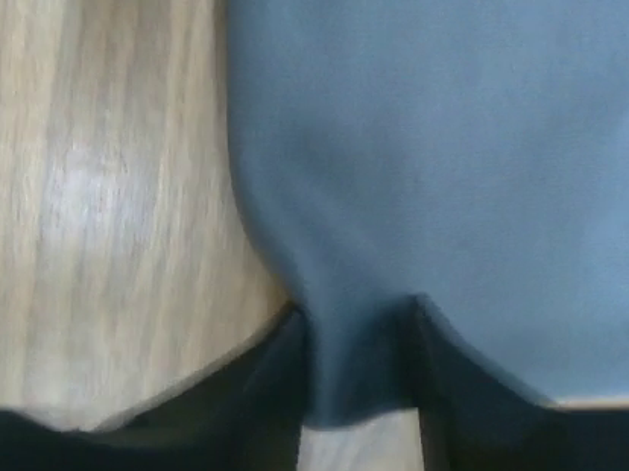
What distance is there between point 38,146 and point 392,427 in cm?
11.3

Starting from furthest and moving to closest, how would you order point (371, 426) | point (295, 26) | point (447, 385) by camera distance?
point (371, 426), point (295, 26), point (447, 385)

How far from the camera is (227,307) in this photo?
0.503 ft

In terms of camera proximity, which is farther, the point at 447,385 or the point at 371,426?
the point at 371,426

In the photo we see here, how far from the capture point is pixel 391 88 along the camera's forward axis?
13.8 centimetres

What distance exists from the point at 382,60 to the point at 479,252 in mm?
53

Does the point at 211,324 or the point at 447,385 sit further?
the point at 211,324

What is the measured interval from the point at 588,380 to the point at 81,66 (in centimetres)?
15.0

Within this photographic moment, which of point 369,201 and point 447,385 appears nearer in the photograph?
point 447,385

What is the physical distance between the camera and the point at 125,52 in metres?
0.140

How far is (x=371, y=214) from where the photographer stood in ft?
0.472

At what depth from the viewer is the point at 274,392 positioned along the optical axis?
92 millimetres

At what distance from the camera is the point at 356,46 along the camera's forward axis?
0.446 feet

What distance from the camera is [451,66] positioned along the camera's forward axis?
13.7cm

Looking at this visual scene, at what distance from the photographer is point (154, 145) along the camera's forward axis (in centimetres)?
14.5

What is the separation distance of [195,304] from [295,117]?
53mm

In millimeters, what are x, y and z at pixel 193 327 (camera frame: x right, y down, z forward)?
(-30, 23, 154)

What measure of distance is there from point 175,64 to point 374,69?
0.151 ft

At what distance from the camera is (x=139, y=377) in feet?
0.509

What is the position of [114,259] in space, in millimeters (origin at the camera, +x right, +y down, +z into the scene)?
(-48, 6, 149)

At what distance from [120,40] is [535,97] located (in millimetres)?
98

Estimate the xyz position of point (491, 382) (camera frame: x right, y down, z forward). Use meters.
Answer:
(0.027, 0.022, 0.088)

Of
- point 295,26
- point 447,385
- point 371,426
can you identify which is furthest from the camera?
point 371,426
